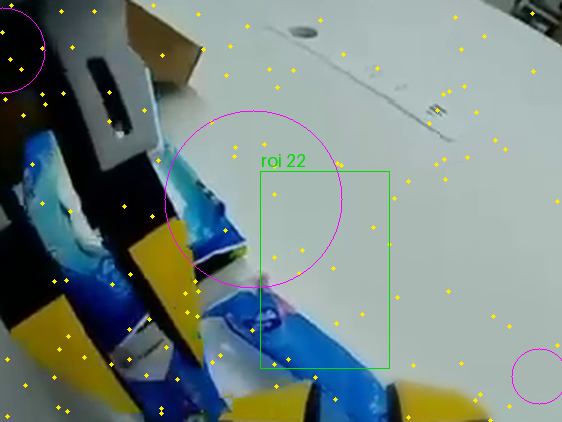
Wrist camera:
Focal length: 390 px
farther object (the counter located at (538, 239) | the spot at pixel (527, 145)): The spot at pixel (527, 145)
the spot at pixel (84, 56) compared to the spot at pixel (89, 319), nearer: The spot at pixel (84, 56)
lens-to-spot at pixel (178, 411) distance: 15.5 cm
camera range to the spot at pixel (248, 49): 44.5 cm
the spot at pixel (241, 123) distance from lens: 35.0 cm
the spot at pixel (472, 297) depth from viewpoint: 24.5 cm
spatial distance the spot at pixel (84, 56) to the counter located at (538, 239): 34.2 cm
